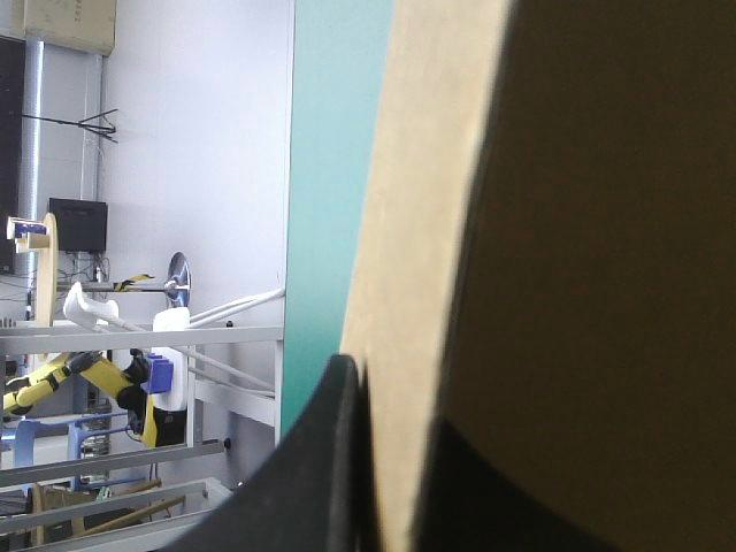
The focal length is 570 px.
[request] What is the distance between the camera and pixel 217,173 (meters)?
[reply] 2.86 meters.
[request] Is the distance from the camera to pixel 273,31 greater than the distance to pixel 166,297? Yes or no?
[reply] No.
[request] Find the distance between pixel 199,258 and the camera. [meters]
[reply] 2.99 meters.
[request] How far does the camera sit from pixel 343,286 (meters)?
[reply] 0.46 meters.
